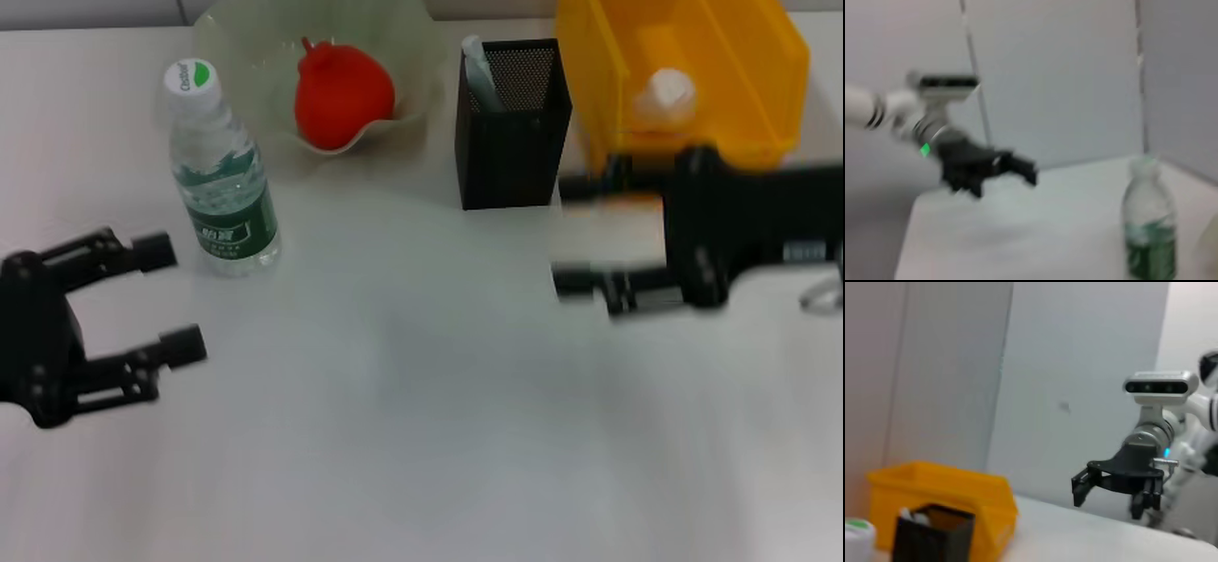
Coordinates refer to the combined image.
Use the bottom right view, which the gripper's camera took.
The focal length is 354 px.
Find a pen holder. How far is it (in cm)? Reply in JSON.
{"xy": [933, 533], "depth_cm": 41.3}
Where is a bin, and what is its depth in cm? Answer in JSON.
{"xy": [945, 498], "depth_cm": 52.5}
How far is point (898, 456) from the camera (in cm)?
64.0
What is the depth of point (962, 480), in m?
0.66
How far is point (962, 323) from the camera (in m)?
0.76
